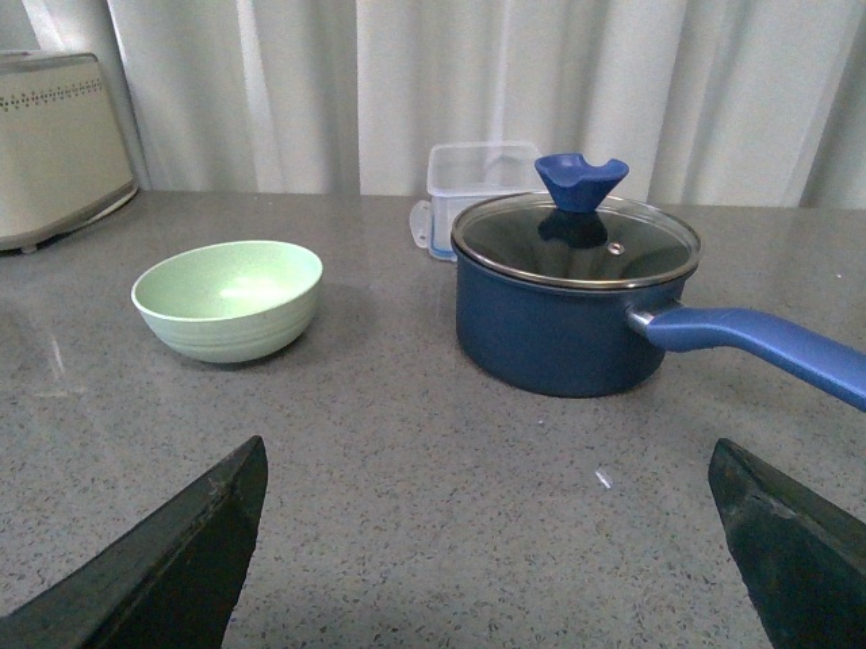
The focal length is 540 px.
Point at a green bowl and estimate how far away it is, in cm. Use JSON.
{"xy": [223, 303], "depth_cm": 44.7}
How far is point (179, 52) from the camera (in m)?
0.674
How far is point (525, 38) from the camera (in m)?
0.628
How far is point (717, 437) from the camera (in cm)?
32.8
